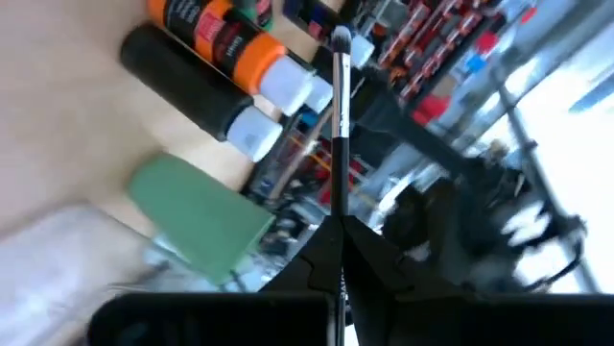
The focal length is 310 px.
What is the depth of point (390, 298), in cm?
5.8
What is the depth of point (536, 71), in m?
2.802
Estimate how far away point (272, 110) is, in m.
0.508
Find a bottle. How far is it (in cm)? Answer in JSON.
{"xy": [169, 68], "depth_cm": 16.5}
